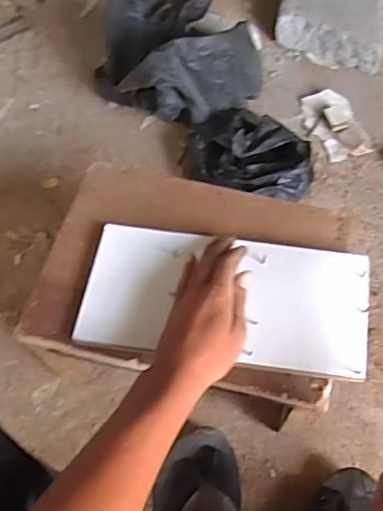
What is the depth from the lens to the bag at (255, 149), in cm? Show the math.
Edges: (186, 142), (314, 171)
Physical size parallel to the image plane ~ 21.4 cm
Size in the image = sqrt((314 - 186)**2 + (171 - 142)**2) = 131 px
Focal length ~ 530 px
Depth = focal length * physical size / size in the image = 530 * 21.4 / 131 = 86.6 cm
